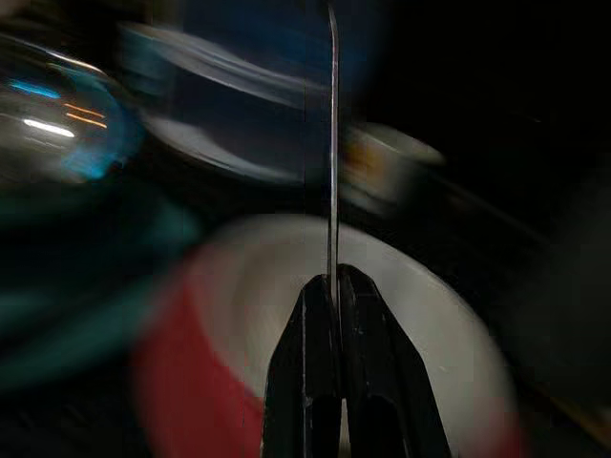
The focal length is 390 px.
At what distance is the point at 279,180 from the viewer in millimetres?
431

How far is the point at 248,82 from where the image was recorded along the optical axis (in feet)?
1.28

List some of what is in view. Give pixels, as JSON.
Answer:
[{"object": "thin metal utensil", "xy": [331, 143]}]

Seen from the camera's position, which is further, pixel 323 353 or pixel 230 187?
pixel 230 187

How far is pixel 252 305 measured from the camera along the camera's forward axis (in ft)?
0.70

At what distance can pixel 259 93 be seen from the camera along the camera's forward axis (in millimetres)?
395

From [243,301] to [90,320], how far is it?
8.1 cm

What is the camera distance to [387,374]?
68 mm

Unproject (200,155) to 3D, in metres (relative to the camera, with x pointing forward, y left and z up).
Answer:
(0.425, 0.115, 0.072)

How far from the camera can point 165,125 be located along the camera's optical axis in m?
0.42

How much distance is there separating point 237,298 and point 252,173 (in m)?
0.23

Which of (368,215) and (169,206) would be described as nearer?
(169,206)

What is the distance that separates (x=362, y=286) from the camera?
3.50 inches

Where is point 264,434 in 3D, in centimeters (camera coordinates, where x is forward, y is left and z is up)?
(6.4, 0.7, -3.5)

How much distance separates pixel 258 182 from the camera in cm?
42.4

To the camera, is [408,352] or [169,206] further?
[169,206]

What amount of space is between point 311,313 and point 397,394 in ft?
0.08
